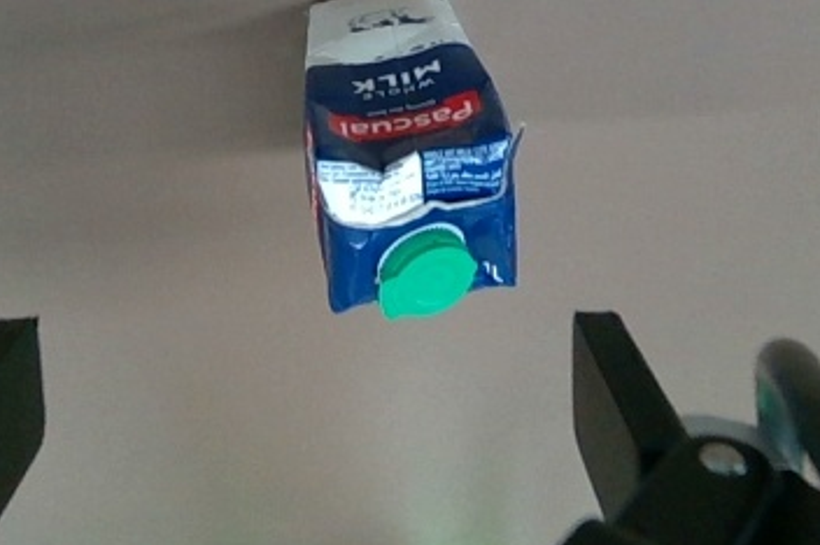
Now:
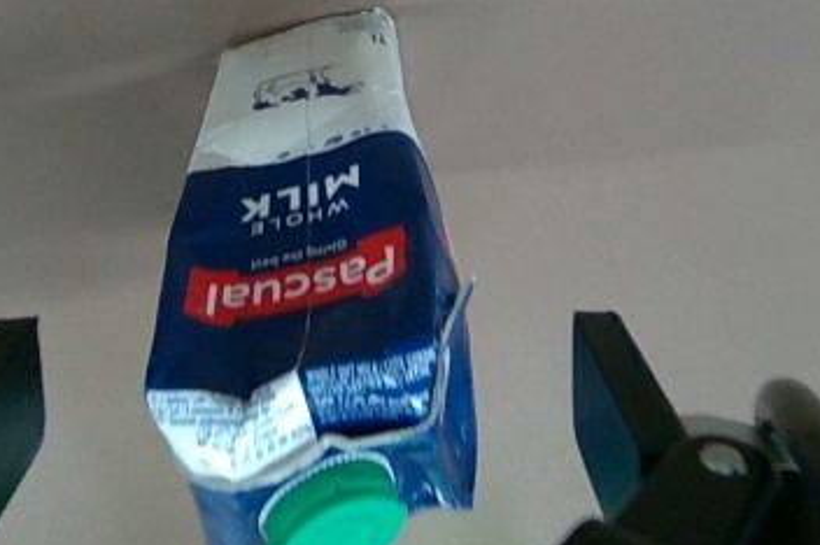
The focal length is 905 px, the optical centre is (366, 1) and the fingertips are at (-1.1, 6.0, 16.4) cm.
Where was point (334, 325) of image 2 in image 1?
[434, 138]
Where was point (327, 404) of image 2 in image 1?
[434, 177]
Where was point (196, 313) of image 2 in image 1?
[337, 132]
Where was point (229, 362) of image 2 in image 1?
[367, 151]
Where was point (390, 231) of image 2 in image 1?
[466, 93]
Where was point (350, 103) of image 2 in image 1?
[426, 27]
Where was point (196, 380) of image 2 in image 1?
[349, 157]
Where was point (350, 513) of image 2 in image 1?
[441, 257]
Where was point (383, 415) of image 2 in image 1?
[469, 189]
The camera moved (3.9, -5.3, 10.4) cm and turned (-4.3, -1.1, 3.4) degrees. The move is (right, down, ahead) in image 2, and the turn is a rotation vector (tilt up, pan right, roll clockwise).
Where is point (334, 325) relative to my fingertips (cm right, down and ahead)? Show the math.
Same point in image 1: (434, 138)
Lens distortion: small
With the camera's turn undone = (434, 138) rotated by (4.3, 1.1, -3.4) degrees = (457, 65)
Shift in y = 65 − 325 = -260 px
Pixels from centre = 65 − 1 = 64 px
Depth = (focal length × move down − pixels from centre × move ahead) / shift = (905 × (-5.3) − 64 × 10.4) / (-260) = (-4796.5 − 665.6) / (-260) = -5462.1 / (-260) = 21.0 cm
Right of the camera = (x − centre x) × depth / focal length = (334 − 366) × 21.0 / 905 = -0.7 cm
Down from the camera = (y − centre y) × depth / focal length = (325 − 1) × 21.0 / 905 = 7.5 cm
Offset = (right, down, depth) − fingertips = (-0.7, 7.5, 21.0) − (-1.1, 6.0, 16.4) = (0.4, 1.5, 4.6) cm
If I closed now, would that point be between the fingertips? no
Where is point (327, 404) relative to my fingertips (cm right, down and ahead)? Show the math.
Same point in image 1: (434, 177)
Lens distortion: small
With the camera's turn undone = (434, 177) rotated by (4.3, 1.1, -3.4) degrees = (459, 103)
Shift in y = 103 − 404 = -301 px
Pixels from centre = 103 − 1 = 102 px
Depth = (focal length × move down − pixels from centre × move ahead) / shift = (905 × (-5.3) − 102 × 10.4) / (-301) = (-4796.5 − 1060.8) / (-301) = -5857.3 / (-301) = 19.5 cm
Right of the camera = (x − centre x) × depth / focal length = (327 − 366) × 19.5 / 905 = -0.8 cm
Down from the camera = (y − centre y) × depth / focal length = (404 − 1) × 19.5 / 905 = 8.7 cm
Offset = (right, down, depth) − fingertips = (-0.8, 8.7, 19.5) − (-1.1, 6.0, 16.4) = (0.3, 2.7, 3.1) cm
If I closed now, would that point be between the fingertips? no
